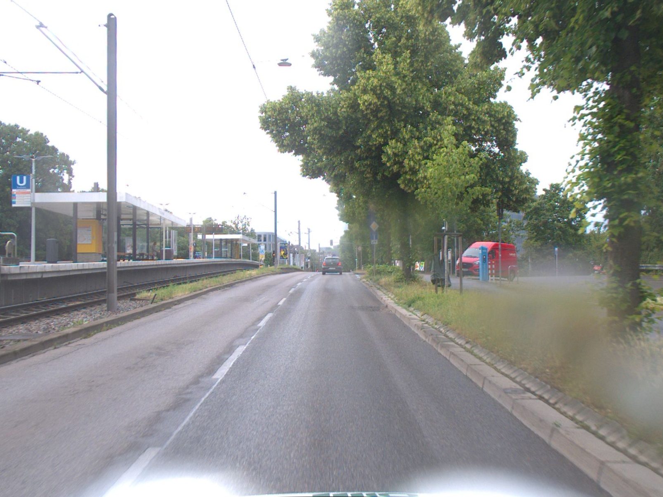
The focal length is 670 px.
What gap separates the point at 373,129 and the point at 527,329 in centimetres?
1799

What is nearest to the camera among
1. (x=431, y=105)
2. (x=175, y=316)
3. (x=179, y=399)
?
(x=179, y=399)

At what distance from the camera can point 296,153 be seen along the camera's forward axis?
2848cm

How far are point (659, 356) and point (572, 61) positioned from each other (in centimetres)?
327

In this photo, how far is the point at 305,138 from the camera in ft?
92.3

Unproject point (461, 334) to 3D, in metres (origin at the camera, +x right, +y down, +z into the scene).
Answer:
(2.20, 1.37, 11.31)

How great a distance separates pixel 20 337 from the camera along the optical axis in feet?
38.8

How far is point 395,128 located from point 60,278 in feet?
44.8

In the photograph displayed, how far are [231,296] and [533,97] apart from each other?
15506 mm

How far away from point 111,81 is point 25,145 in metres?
62.1

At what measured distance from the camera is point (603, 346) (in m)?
7.96

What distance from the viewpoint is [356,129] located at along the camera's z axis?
28.7 metres

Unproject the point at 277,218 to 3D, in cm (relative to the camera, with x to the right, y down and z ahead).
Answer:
(-525, -283, 6504)

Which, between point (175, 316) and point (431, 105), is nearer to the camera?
point (175, 316)

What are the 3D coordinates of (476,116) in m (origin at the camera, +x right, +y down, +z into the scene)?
(5.82, -5.06, 26.81)

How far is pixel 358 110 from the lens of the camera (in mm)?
26826

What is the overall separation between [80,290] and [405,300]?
14.0m

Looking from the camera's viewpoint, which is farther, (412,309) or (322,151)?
(322,151)

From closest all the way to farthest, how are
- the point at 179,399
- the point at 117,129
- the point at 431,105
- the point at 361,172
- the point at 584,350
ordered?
the point at 179,399, the point at 584,350, the point at 117,129, the point at 431,105, the point at 361,172

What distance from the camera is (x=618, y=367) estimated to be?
7.19 metres

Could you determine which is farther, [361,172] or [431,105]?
[361,172]

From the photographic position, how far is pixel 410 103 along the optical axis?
2652cm

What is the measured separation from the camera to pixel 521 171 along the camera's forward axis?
28.1m
